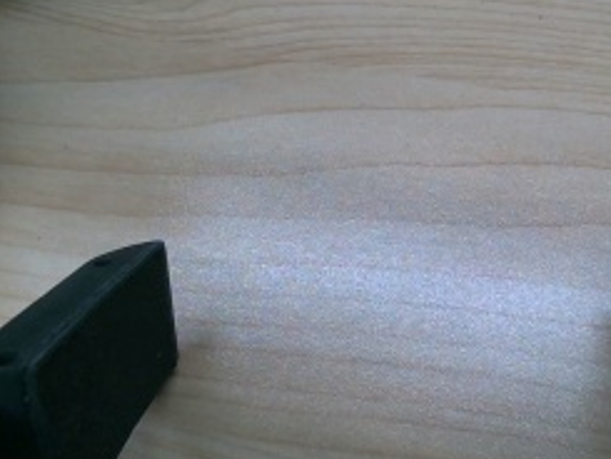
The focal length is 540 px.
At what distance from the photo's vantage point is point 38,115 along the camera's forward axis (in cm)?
10.1

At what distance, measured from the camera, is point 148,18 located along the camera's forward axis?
0.361 feet

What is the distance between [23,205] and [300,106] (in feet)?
0.16

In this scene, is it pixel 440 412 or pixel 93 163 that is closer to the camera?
pixel 440 412

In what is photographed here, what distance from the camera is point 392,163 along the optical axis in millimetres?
90

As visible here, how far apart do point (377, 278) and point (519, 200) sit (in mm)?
27

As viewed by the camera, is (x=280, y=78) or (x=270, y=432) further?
(x=280, y=78)

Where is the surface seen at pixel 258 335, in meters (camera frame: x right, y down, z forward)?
(-0.006, 0.015, 0.078)

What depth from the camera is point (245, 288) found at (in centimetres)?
8.2

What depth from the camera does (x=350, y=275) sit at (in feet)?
0.27

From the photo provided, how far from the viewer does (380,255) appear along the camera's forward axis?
8.2 cm

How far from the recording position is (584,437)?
0.07m

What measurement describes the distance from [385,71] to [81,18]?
0.06 metres

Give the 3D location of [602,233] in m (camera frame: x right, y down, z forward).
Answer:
(0.046, 0.001, 0.080)

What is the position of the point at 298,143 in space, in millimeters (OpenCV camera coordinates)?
(-1, -15, 93)

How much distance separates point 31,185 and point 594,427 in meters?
0.09

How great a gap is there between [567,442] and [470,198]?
38 millimetres

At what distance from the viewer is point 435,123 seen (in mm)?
93

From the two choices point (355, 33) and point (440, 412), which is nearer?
point (440, 412)

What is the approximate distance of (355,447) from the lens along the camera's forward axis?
0.230 feet
